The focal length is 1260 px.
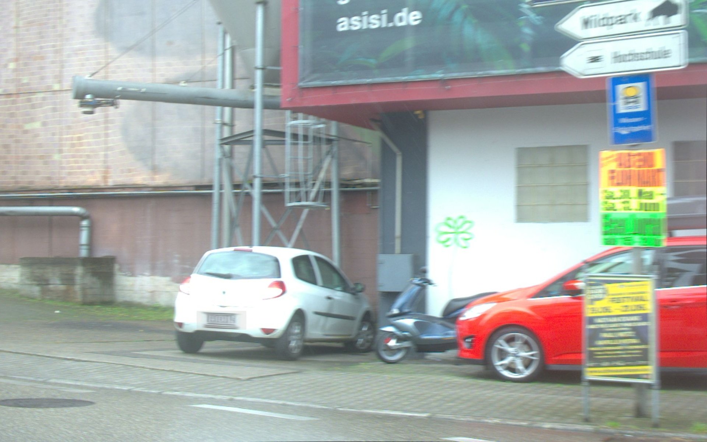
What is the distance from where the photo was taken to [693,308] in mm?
13276

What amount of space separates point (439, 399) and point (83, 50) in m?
18.6

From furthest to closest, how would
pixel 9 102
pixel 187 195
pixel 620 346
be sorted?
pixel 9 102, pixel 187 195, pixel 620 346

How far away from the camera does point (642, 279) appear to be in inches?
426

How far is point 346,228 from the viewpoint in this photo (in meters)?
24.5

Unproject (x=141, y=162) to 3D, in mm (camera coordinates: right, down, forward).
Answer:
(-4672, -1190, 28129)

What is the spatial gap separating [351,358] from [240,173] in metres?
8.79

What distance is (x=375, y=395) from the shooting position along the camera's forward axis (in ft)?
42.2

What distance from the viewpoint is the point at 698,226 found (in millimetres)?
13768

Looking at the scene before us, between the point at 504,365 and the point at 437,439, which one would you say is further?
the point at 504,365

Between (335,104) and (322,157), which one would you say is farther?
(322,157)

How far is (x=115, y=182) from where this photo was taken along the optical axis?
2840 cm

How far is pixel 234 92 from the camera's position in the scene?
23.6 metres

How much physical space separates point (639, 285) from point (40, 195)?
20461 millimetres

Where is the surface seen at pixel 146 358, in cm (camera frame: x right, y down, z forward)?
(-255, 175, 1569)

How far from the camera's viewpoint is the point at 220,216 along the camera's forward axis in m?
26.9

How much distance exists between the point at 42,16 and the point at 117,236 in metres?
5.60

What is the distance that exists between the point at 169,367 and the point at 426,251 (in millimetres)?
4070

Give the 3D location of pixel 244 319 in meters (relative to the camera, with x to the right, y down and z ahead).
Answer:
(-1.39, 1.34, 16.43)

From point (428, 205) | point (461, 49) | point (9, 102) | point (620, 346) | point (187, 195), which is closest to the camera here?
point (620, 346)

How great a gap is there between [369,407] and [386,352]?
4276mm

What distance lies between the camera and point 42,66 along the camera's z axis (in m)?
29.3

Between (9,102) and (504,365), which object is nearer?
(504,365)
